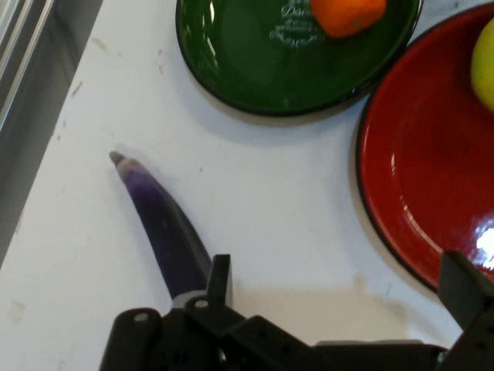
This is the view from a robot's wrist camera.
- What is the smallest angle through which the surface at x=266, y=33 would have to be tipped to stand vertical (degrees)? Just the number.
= 89
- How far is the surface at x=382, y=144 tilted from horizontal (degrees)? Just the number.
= 50
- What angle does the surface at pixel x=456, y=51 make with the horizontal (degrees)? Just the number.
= 53
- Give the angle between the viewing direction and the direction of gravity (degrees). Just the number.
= 20
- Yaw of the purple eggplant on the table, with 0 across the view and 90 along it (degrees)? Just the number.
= 60
